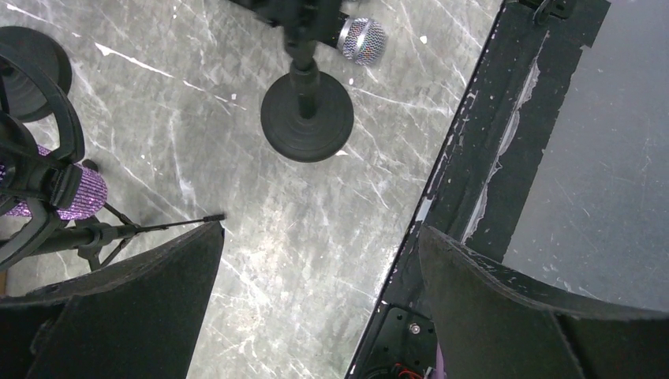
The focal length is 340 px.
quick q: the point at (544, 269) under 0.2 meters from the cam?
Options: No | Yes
No
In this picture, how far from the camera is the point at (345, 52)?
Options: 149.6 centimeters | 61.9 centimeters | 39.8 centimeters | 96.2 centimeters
39.8 centimeters
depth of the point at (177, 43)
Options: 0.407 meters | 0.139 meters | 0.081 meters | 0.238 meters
0.407 meters
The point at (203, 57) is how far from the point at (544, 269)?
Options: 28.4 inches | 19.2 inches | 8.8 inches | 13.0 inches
19.2 inches
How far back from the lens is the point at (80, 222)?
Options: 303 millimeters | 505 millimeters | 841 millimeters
303 millimeters
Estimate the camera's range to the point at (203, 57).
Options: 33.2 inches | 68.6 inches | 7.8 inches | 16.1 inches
16.1 inches
